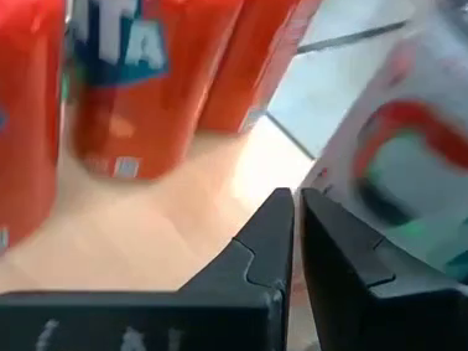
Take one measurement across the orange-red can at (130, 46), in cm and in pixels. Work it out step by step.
Actual span ≈ 5.7 cm
Edge pixels: (74, 43), (222, 51)
Span in the image = √((222 − 74)² + (51 − 43)²) = 148 px
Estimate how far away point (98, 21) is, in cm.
14.0
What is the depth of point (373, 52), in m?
2.766
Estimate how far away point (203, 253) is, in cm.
19.6
